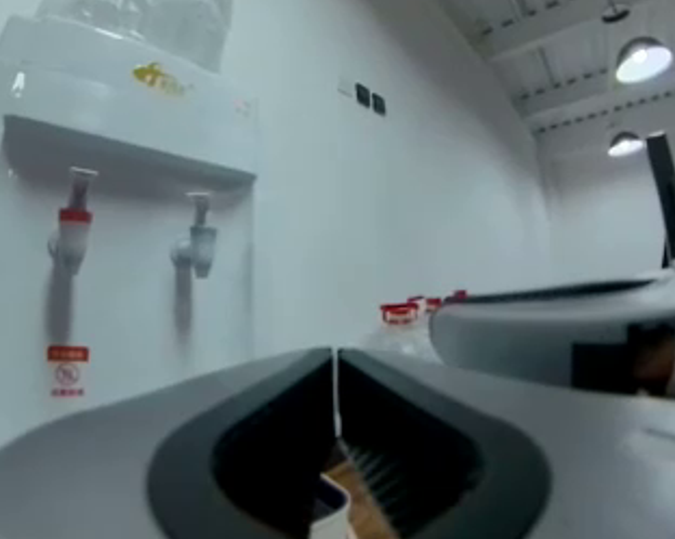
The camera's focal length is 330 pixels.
**what depth is point (418, 204) at
[A] 1.51 m
[B] 2.90 m**
[A] 1.51 m

**How far off is point (401, 115) from point (148, 128)?
[A] 2.15 m
[B] 3.15 m
[C] 1.46 m**
[C] 1.46 m

**Given 0.7 m, is point (390, 124) nearer the camera than that?
[A] No
[B] Yes**
[A] No

**What is the distance between point (345, 115) and point (418, 204), measured point to point?
[A] 0.59 m
[B] 0.40 m
[C] 0.87 m**
[A] 0.59 m

**the depth at point (466, 353)?
[A] 0.06 m
[B] 0.12 m
[C] 0.24 m**
[B] 0.12 m

